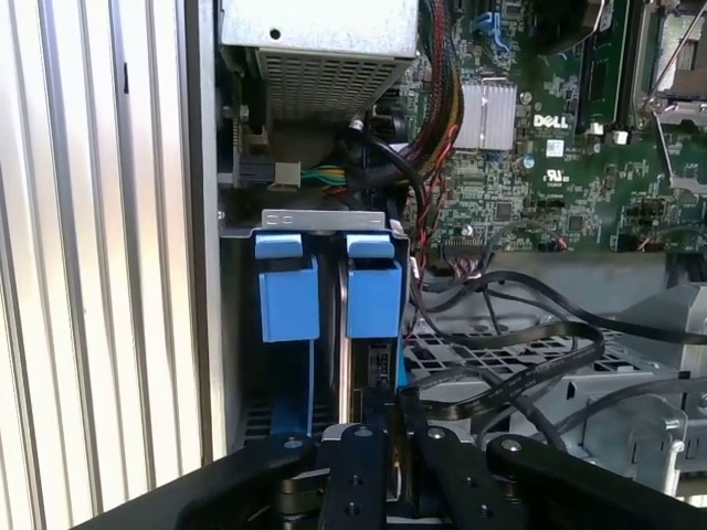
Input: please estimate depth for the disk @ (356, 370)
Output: 17.7 centimetres
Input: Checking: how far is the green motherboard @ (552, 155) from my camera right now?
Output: 31.2 centimetres
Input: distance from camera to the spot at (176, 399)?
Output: 31.0 centimetres
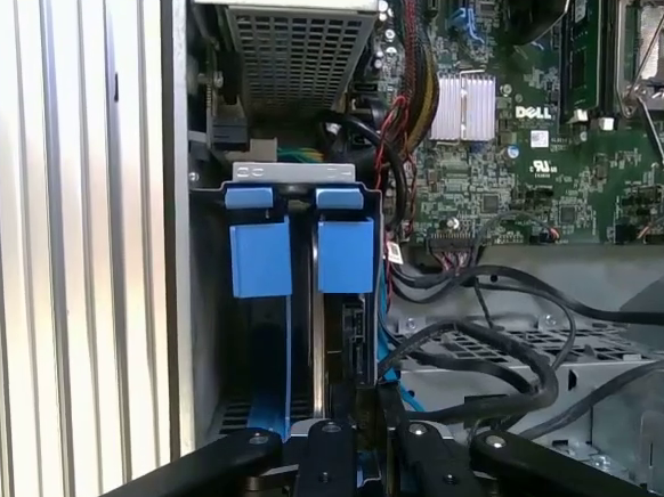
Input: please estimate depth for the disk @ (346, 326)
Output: 17.5 centimetres
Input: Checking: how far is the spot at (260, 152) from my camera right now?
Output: 21.4 centimetres
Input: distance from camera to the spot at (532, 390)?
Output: 21.6 centimetres
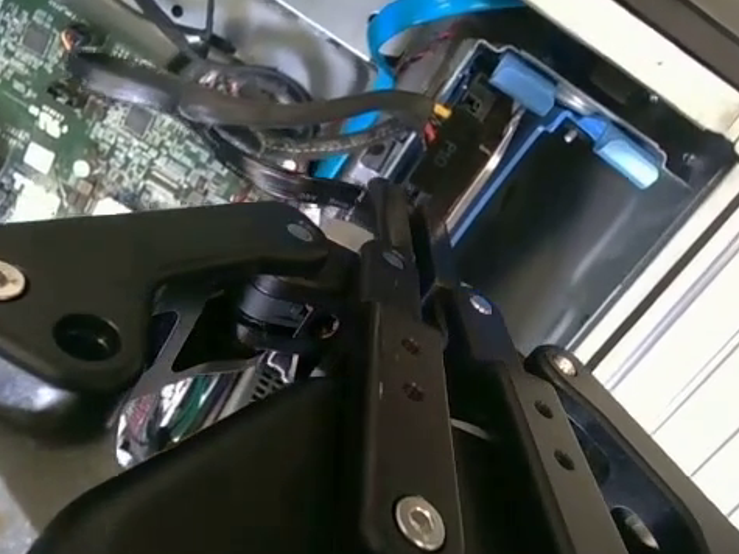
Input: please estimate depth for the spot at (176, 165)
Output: 31.1 centimetres
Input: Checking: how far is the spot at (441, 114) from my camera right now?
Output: 16.2 centimetres
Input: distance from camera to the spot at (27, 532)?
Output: 6.2 centimetres
